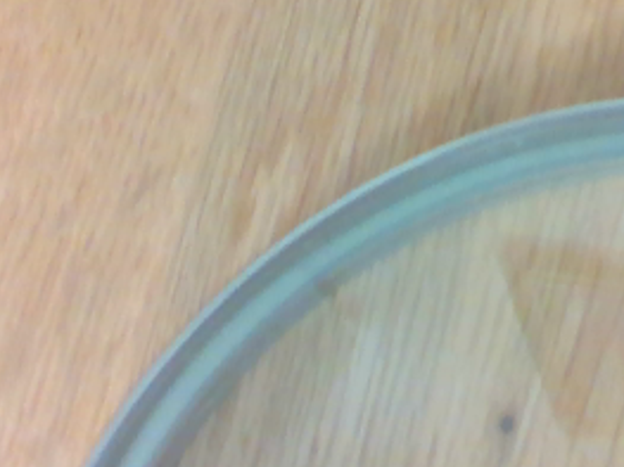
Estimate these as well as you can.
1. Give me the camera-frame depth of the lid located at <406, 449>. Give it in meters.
0.192 meters
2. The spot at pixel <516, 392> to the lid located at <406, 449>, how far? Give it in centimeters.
1.6 centimeters
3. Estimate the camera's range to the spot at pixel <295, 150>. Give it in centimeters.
19.8 centimeters
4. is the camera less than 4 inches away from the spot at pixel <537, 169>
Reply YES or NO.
NO
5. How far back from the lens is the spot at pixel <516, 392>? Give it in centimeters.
19.1 centimeters
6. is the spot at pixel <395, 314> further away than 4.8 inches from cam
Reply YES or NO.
YES
